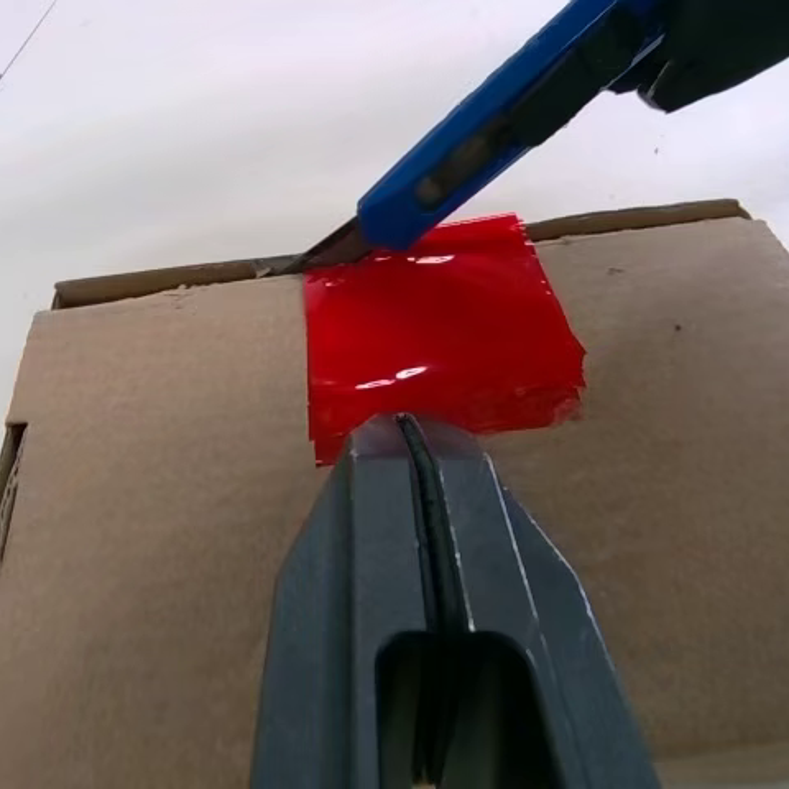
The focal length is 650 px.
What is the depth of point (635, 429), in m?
0.109
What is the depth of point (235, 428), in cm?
11.2
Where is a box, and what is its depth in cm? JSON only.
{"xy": [707, 497], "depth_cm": 10.0}
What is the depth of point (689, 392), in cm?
11.3
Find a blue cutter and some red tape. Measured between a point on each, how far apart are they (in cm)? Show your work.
Blue cutter: pixel (594, 40), depth ≈ 11.0 cm
Red tape: pixel (415, 341), depth ≈ 11.9 cm
Difference across the image ≈ 5.9 cm
Depth difference = 11.9 - 11.0 = 0.9 cm
Straight-line distance = √(difference across the image² + depth difference²) = √(5.9² + 0.9²) = 6.0 cm
